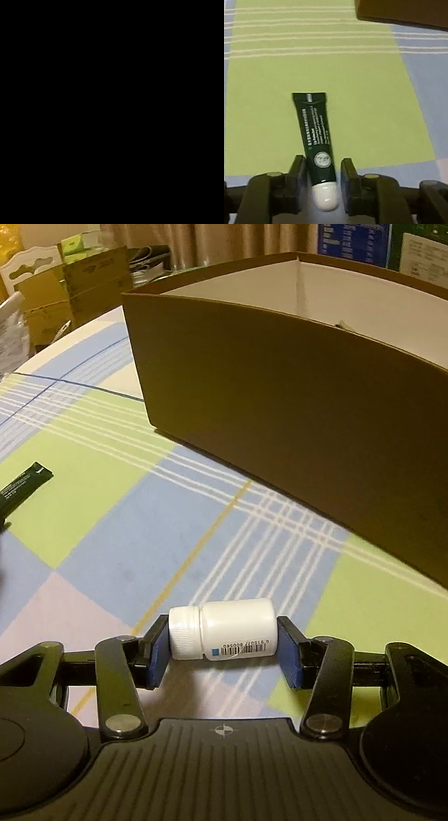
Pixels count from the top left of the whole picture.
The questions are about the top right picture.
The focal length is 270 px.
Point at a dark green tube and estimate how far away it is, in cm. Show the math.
Pixel: (315, 137)
Endpoints: (304, 152), (332, 149)
Apparent span = sqrt((332 - 304)^2 + (152 - 149)^2) = 28 px
True span ≈ 1.7 cm
Distance from the camera = focal length * true span / apparent span = 270 * 1.7 / 28 = 16.4 cm
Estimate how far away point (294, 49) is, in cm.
22.3
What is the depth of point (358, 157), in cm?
18.2
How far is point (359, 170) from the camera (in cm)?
17.7
